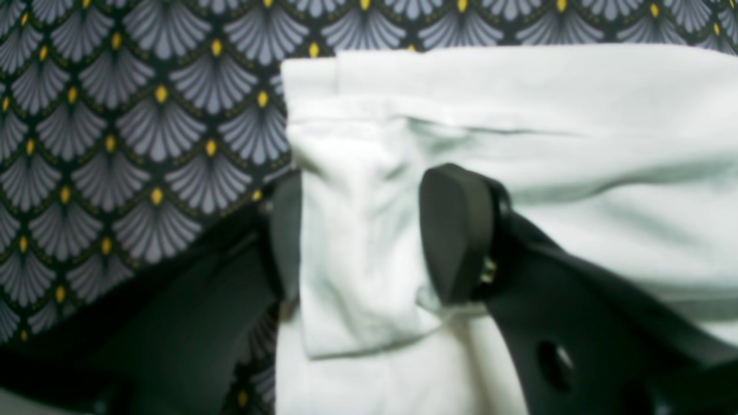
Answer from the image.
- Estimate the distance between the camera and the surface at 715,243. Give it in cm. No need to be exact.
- About 10 centimeters.
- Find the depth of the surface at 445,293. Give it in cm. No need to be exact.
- About 9 centimeters.
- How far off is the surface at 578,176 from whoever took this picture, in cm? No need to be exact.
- About 10 centimeters.
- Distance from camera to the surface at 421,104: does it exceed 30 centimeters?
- No.
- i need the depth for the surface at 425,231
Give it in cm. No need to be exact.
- About 10 centimeters.
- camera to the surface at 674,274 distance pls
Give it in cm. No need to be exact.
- About 10 centimeters.
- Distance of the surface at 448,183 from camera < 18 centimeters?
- Yes.
